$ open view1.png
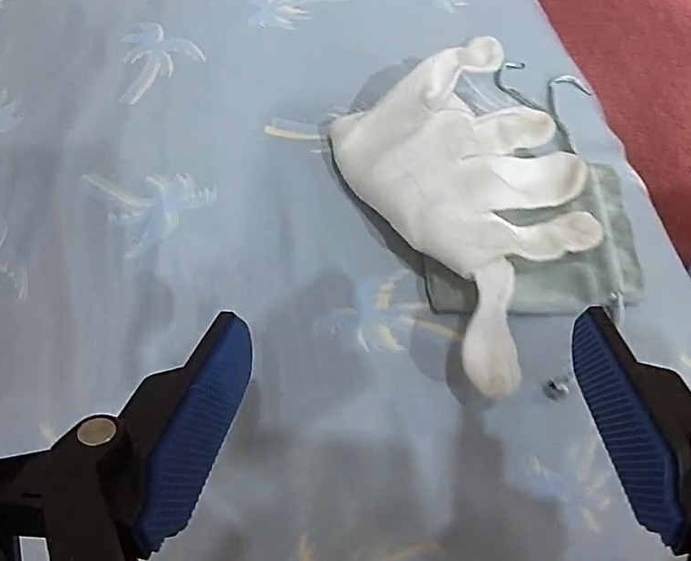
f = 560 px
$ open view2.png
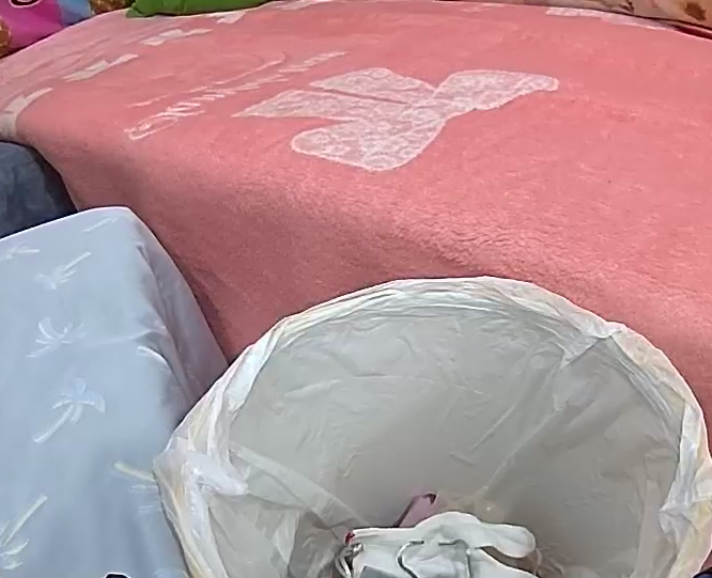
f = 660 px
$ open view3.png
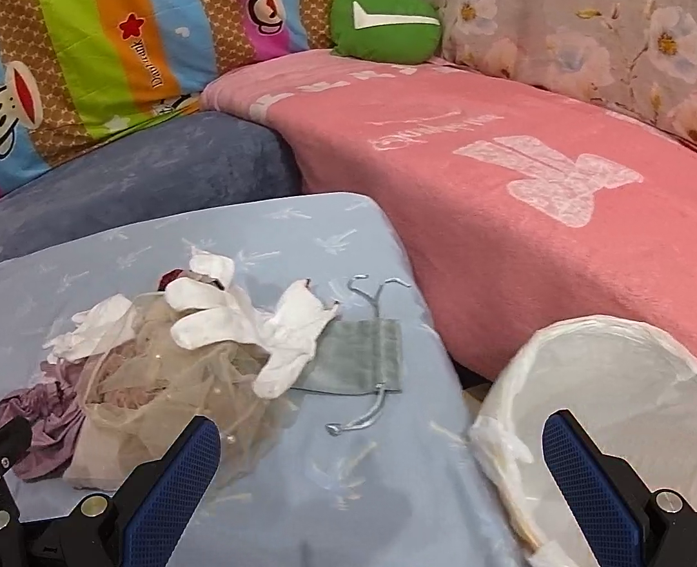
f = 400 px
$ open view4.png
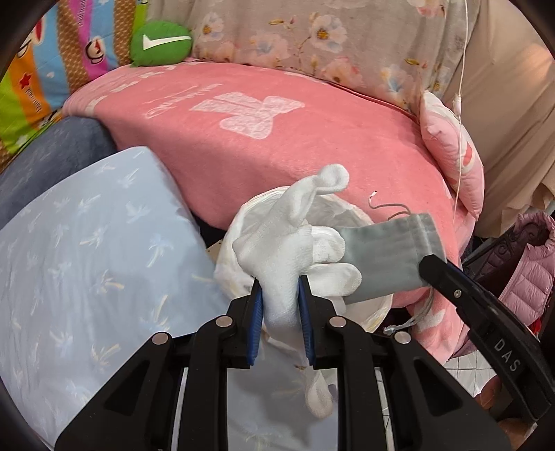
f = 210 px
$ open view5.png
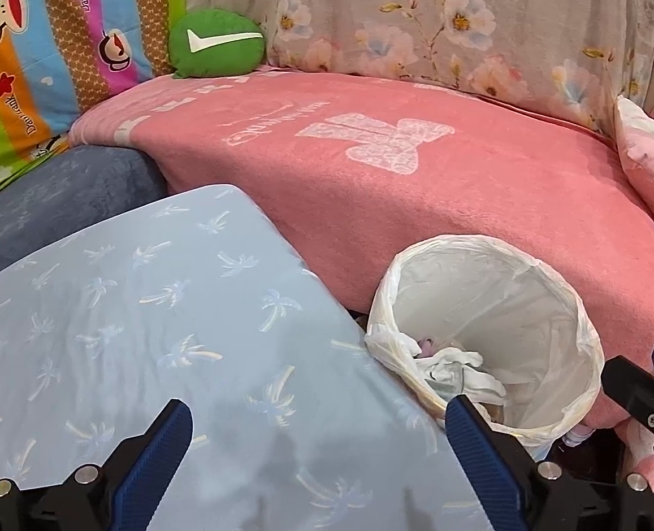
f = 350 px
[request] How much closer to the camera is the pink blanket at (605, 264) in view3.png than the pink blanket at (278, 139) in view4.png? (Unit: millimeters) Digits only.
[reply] 51
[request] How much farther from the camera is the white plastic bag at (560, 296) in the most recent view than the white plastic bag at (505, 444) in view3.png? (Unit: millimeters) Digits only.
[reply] 112
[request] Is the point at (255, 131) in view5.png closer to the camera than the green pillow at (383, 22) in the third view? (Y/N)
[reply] Y
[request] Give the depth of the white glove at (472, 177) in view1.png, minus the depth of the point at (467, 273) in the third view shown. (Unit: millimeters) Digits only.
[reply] -261
